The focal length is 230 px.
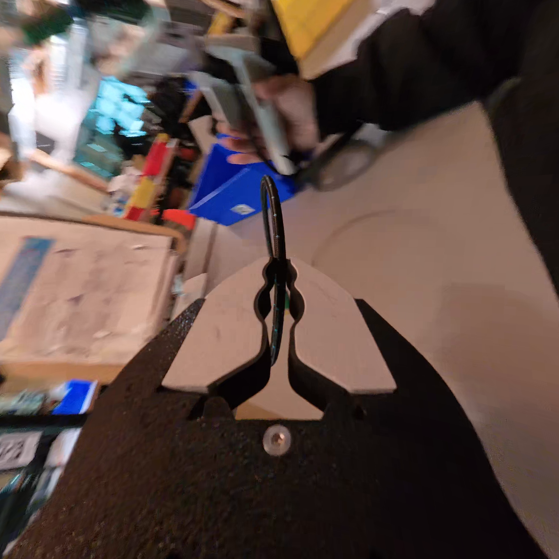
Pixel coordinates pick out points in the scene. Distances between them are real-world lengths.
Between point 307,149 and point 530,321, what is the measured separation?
29.7 cm

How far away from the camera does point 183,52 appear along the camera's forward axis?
19.3 centimetres

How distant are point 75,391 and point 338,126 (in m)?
1.92

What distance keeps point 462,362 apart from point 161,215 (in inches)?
86.44

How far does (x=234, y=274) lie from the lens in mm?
109

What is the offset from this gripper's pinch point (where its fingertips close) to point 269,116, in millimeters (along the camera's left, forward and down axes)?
(11, 130, -178)

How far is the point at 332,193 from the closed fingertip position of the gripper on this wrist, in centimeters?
25.9

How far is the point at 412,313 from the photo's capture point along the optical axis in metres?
0.22

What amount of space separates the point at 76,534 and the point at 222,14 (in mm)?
1470

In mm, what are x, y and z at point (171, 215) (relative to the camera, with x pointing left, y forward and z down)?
(1590, 3438, -945)

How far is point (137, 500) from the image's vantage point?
4.1 centimetres

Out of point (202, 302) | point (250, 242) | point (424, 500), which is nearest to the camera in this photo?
point (424, 500)

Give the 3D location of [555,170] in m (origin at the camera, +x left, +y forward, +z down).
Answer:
(-0.180, 0.153, -0.071)

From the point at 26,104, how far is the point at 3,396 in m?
4.56

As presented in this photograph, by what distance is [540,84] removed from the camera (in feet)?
0.52

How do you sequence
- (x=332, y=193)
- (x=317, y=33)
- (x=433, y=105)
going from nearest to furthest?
(x=433, y=105) < (x=332, y=193) < (x=317, y=33)

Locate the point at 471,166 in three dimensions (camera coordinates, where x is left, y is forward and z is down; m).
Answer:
(-0.182, 0.223, -0.107)

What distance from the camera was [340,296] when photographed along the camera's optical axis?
9.5 cm

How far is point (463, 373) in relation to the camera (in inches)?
7.03

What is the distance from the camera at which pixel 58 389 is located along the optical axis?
1.63m

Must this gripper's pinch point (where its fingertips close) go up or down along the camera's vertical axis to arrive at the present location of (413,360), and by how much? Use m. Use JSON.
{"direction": "down", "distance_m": 0.035}

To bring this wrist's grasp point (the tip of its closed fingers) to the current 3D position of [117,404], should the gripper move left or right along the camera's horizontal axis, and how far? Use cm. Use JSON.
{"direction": "left", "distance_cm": 4.0}

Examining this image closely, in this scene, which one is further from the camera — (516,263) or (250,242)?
(250,242)

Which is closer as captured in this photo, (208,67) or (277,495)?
(277,495)

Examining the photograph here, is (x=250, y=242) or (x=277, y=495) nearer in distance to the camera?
(x=277, y=495)

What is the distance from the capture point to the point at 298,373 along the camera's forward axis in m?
0.07

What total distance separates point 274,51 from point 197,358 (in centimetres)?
31.5
